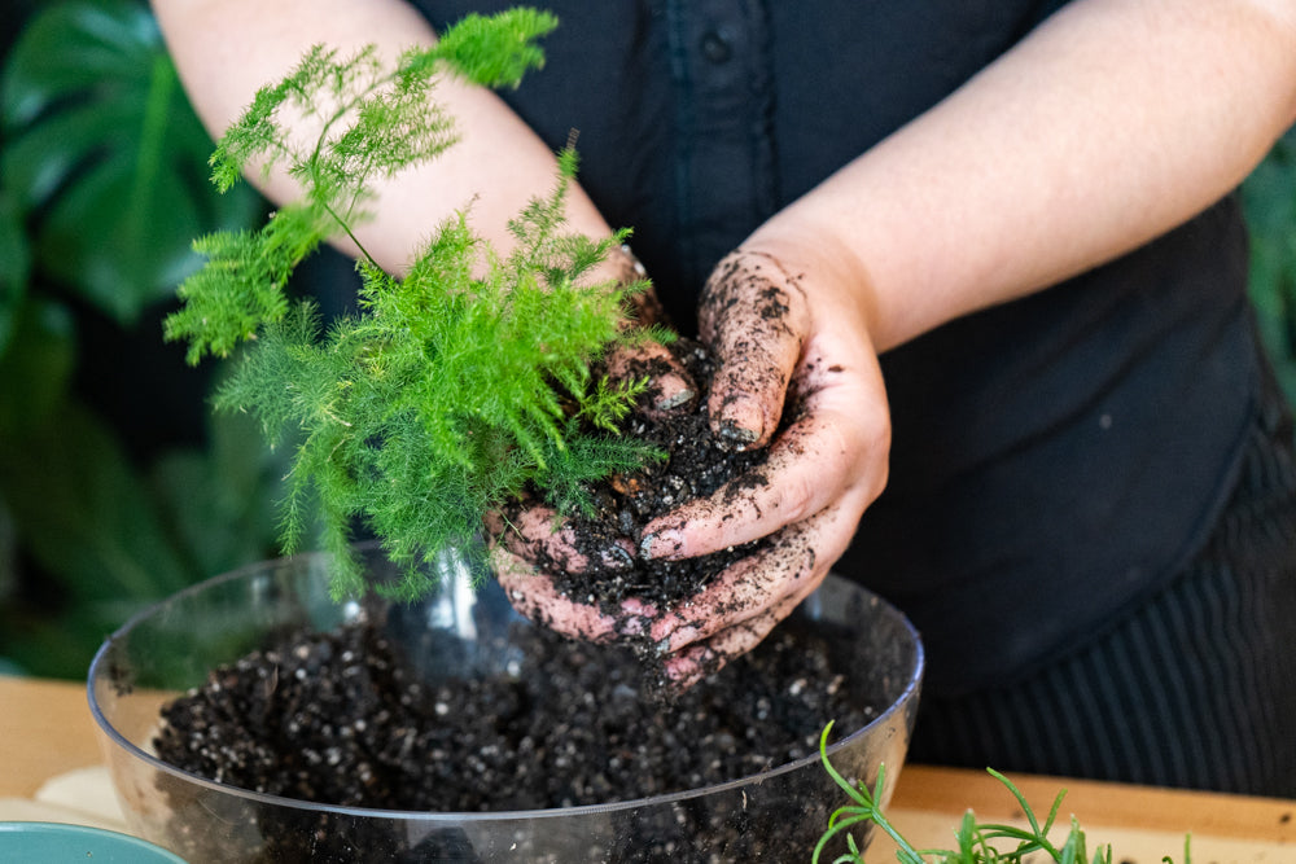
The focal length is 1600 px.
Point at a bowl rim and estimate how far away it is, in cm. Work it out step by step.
Position in the image: (474, 816)
Opposite edges: (92, 713), (902, 706)
Size in the image = sqrt((902 - 92)^2 + (713 - 706)^2) = 810 px
Actual size: about 24.8 cm
Depth = focal length * actual size / size in the image = 1600 * 24.8 / 810 = 49.0 cm
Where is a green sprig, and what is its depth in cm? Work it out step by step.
Position in the image: (420, 337)
Opposite edges: (332, 52), (467, 544)
Size in the image = sqrt((467 - 332)^2 + (544 - 52)^2) = 510 px
Actual size: about 16.1 cm
Depth = focal length * actual size / size in the image = 1600 * 16.1 / 510 = 50.5 cm
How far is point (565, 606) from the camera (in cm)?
52.9
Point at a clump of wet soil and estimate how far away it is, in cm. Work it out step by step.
Position in the image: (657, 499)
Opposite edges: (605, 610), (714, 362)
Size in the image = sqrt((714 - 605)^2 + (610 - 362)^2) = 271 px
Actual size: about 8.9 cm
Depth = focal length * actual size / size in the image = 1600 * 8.9 / 271 = 52.5 cm
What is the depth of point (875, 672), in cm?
59.0
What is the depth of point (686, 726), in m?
0.580
